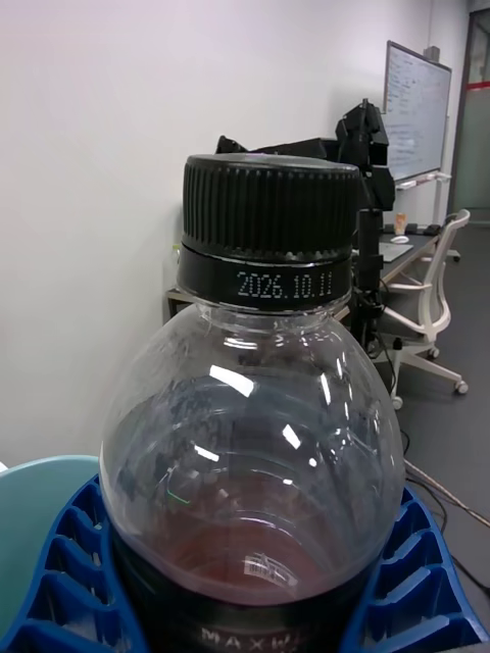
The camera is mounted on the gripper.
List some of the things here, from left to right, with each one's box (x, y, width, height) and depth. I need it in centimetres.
teal bucket: [0, 456, 98, 184]; 31.0 cm
white office chair: [376, 209, 95, 201]; 234.1 cm
silver laptop: [380, 243, 33, 20]; 210.9 cm
whiteboard: [383, 42, 68, 139]; 310.3 cm
white computer mouse: [391, 236, 18, 8]; 231.9 cm

